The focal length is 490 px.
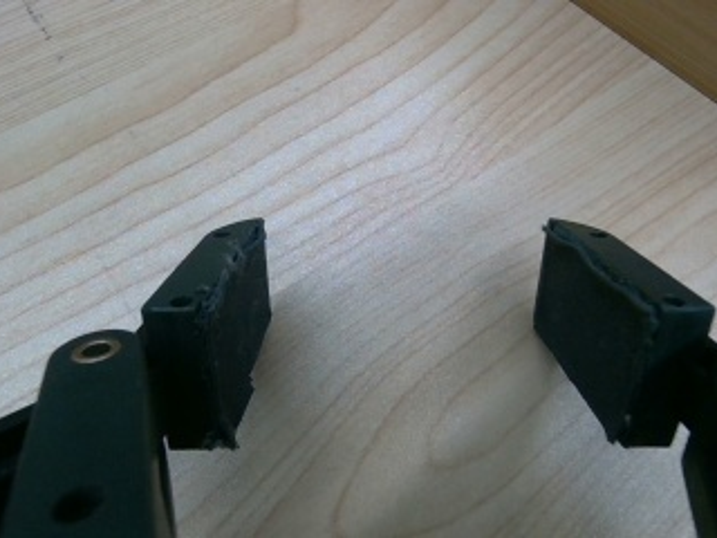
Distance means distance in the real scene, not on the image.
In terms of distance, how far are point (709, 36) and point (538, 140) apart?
5.2cm

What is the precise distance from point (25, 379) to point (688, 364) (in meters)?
0.120

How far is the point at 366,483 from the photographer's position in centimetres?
9.1

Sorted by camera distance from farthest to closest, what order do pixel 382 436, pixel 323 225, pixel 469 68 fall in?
pixel 469 68 → pixel 323 225 → pixel 382 436

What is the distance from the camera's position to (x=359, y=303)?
107 mm

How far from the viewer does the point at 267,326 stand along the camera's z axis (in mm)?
102

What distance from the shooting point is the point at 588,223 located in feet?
0.376

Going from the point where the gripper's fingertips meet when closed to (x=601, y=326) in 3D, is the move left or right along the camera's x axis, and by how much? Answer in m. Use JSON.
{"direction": "right", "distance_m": 0.025}

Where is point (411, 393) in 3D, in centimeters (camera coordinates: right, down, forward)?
(1.1, 2.5, 9.8)

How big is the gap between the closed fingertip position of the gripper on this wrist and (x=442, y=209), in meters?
0.019

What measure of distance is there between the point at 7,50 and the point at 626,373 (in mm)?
178

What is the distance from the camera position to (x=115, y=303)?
10.8 cm

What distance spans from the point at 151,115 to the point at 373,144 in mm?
60

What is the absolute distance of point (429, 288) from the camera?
0.355 feet

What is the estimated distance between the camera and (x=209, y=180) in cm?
12.2

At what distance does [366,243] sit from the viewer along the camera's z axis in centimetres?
11.3

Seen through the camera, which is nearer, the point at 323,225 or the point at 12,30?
the point at 323,225

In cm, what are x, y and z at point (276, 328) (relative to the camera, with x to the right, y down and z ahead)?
(-1.7, 1.3, 10.4)

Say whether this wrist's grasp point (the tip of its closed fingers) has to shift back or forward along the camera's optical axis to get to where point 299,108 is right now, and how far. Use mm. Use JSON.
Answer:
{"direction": "forward", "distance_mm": 20}

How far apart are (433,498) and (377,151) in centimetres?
8.1

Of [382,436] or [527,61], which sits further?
[527,61]

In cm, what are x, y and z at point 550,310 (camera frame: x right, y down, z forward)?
(3.5, 0.8, 8.8)

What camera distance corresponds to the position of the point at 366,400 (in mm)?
98

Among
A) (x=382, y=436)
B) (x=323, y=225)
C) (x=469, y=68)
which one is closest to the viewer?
(x=382, y=436)

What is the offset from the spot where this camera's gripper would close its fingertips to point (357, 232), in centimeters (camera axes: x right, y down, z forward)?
(-1.3, -1.1, 0.3)

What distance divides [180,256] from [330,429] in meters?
0.052
